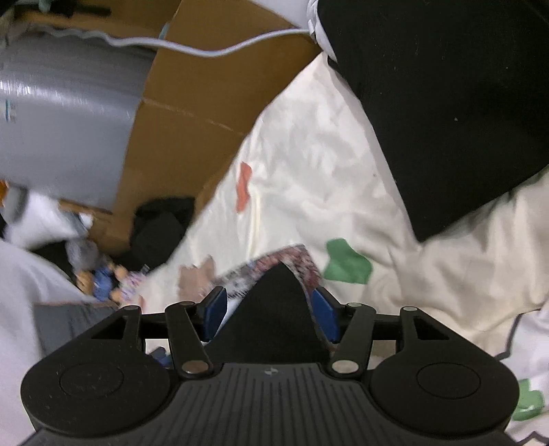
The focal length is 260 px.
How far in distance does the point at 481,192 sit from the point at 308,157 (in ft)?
0.618

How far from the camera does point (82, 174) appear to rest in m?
0.587

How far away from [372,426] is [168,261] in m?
0.701

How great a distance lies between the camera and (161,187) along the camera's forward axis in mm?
612

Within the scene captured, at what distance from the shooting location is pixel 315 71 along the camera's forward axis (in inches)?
10.74

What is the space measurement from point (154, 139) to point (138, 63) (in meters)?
0.322

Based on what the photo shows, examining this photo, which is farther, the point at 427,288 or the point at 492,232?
the point at 427,288

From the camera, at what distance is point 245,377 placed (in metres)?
0.055

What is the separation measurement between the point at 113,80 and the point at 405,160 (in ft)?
2.189

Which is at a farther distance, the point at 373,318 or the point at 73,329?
the point at 73,329

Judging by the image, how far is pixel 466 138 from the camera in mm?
101

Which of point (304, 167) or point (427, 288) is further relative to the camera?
point (304, 167)

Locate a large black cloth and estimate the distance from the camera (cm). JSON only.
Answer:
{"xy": [446, 102], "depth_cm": 10.2}

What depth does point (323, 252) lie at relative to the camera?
8.94 inches

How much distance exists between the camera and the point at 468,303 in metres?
0.116

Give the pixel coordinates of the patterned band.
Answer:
(274,262)

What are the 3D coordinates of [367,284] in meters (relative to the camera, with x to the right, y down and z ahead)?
(0.072, 0.040, 0.183)

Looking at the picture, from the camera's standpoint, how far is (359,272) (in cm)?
19.2

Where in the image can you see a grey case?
[61, 120]

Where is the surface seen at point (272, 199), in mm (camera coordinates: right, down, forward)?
(0, -41, 312)
